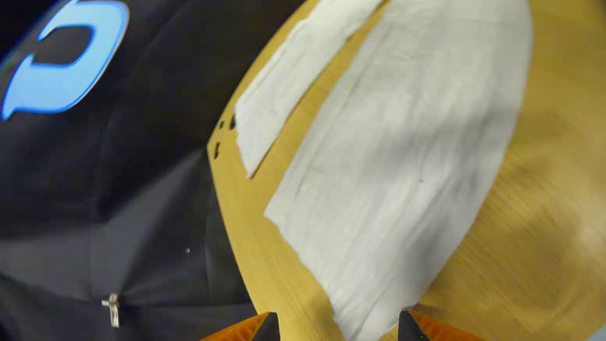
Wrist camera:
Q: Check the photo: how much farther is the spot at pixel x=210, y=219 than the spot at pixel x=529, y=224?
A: approximately 0.592 metres
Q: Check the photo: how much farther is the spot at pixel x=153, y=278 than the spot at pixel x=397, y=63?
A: approximately 0.323 metres
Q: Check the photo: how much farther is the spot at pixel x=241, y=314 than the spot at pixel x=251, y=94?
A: approximately 0.107 metres
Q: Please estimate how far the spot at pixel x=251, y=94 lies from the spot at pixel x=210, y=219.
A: approximately 0.421 metres
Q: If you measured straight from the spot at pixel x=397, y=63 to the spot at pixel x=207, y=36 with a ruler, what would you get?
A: approximately 0.463 metres
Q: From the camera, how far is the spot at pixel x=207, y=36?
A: approximately 0.465 metres
